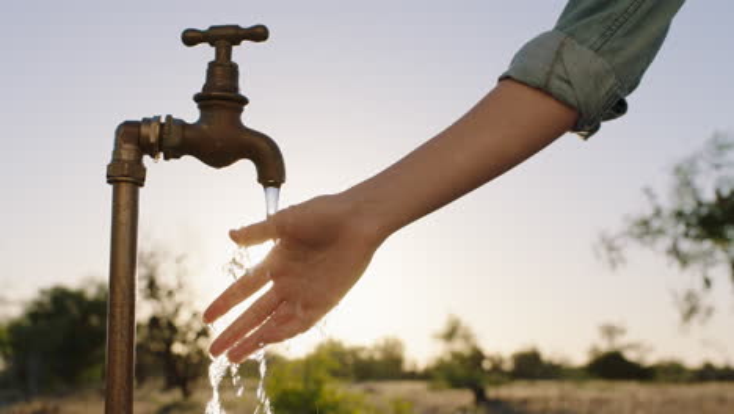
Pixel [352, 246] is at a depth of 65 cm.
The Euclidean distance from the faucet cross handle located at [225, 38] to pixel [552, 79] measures 39 cm.
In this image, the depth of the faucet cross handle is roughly 93 cm.
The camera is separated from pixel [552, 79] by 60 cm.
